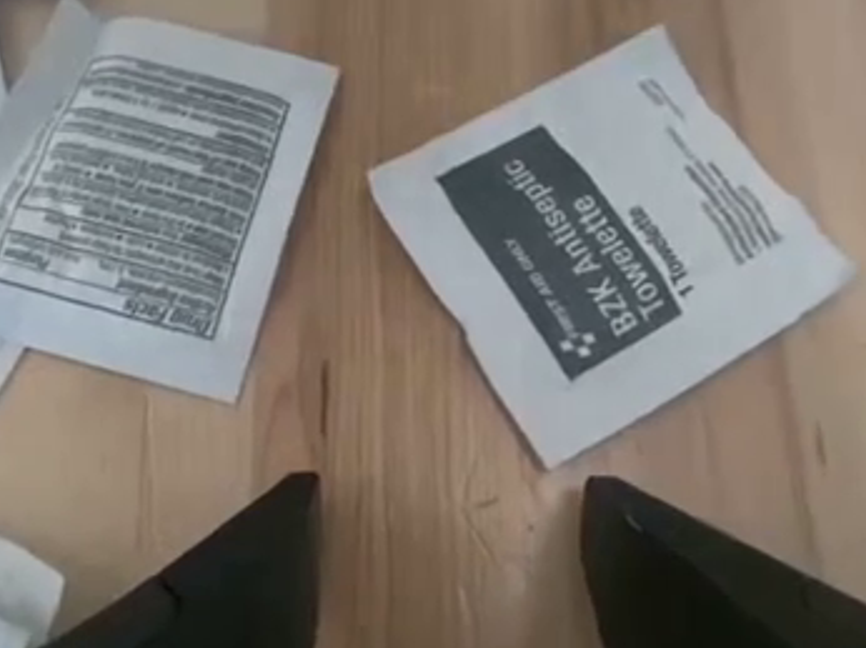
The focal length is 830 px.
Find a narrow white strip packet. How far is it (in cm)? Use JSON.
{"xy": [616, 251], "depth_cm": 11.7}
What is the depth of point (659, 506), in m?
0.098
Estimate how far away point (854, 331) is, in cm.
11.4
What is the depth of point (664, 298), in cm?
11.5
